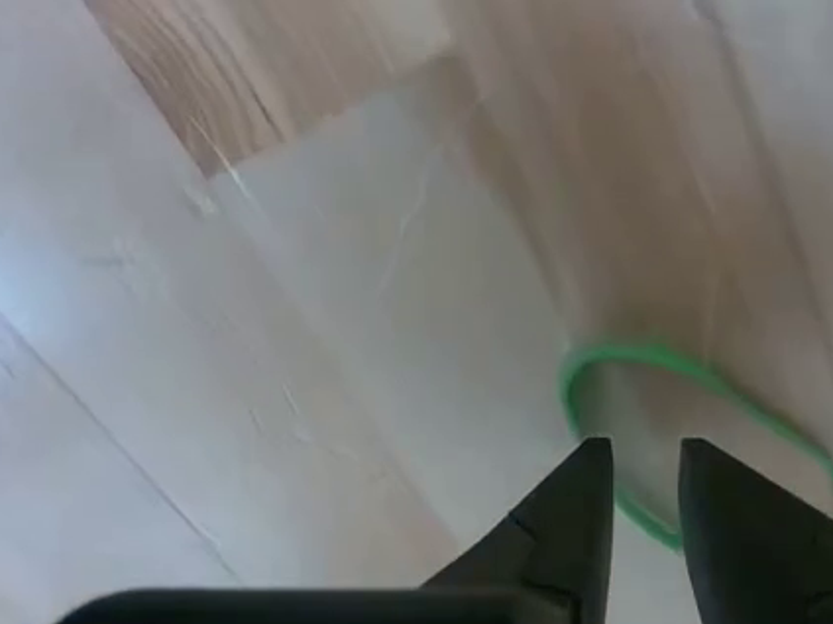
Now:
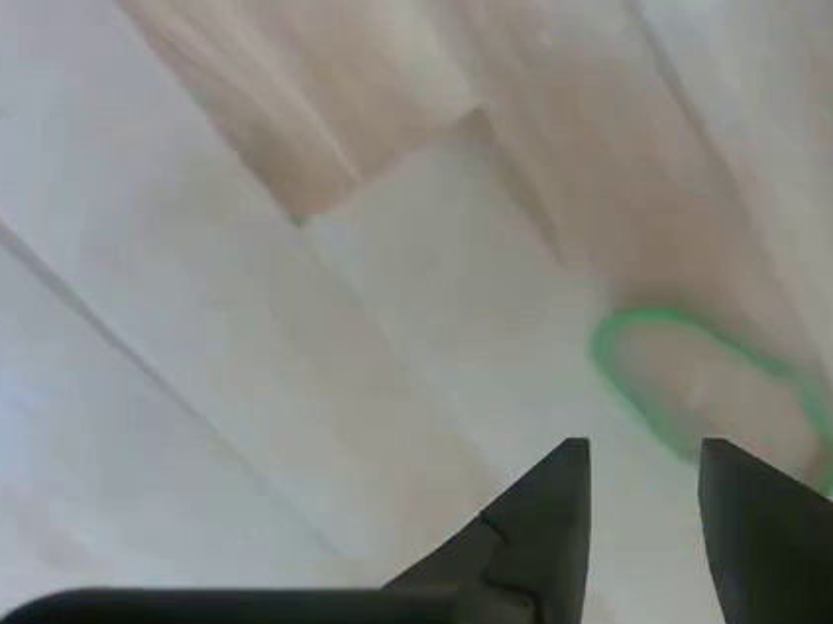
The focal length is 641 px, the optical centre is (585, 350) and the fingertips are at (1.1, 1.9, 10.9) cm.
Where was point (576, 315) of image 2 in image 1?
[547, 334]
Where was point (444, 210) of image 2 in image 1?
[397, 180]
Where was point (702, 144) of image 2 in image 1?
[749, 141]
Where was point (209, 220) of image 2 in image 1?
[94, 154]
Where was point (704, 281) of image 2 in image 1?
[722, 315]
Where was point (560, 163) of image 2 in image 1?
[555, 140]
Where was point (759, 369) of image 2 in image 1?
[783, 436]
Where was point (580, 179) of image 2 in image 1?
[578, 163]
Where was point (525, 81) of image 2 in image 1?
[523, 31]
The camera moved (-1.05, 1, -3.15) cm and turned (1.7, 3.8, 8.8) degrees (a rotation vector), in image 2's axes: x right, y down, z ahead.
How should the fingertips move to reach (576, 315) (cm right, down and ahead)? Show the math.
Same point in image 1: (547, 334)
Lens distortion: small
With the camera's turn undone = (547, 334) rotated by (-1.7, -3.8, -8.8) degrees = (504, 362)
Disparity in x = 504 - 576 = -72 px
Pixels from centre = 504 - 585 = -81 px
Depth = (focal length × move right - pixels from centre × move ahead) / disparity = (641 × (-1.05) - (-81) × (-3.15)) / (-72) = (-673.05 - 255.15) / (-72) = -928.2 / (-72) = 12.9 cm
Right of the camera = (x - centre x) × depth / focal length = (576 - 585) × 12.9 / 641 = -0.2 cm
Down from the camera = (y - centre y) × depth / focal length = (315 - 350) × 12.9 / 641 = -0.7 cm
Offset = (right, down, depth) - fingertips = (-0.2, -0.7, 12.9) - (1.1, 1.9, 10.9) = (-1.3, -2.6, 2.0) cm
Would the fingertips close on that exact spot? no
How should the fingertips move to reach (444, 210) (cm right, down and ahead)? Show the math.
Same point in image 1: (397, 180)
Lens distortion: small
With the camera's turn undone = (397, 180) rotated by (-1.7, -3.8, -8.8) degrees = (328, 231)
Disparity in x = 328 - 444 = -116 px
Pixels from centre = 328 - 585 = -257 px
Depth = (focal length × move right - pixels from centre × move ahead) / disparity = (641 × (-1.05) - (-257) × (-3.15)) / (-116) = (-673.05 - 809.55) / (-116) = -1482.6 / (-116) = 12.8 cm
Right of the camera = (x - centre x) × depth / focal length = (444 - 585) × 12.8 / 641 = -2.8 cm
Down from the camera = (y - centre y) × depth / focal length = (210 - 350) × 12.8 / 641 = -2.8 cm
Offset = (right, down, depth) - fingertips = (-2.8, -2.8, 12.8) - (1.1, 1.9, 10.9) = (-3.9, -4.7, 1.9) cm
Would the fingertips close on that exact spot? no
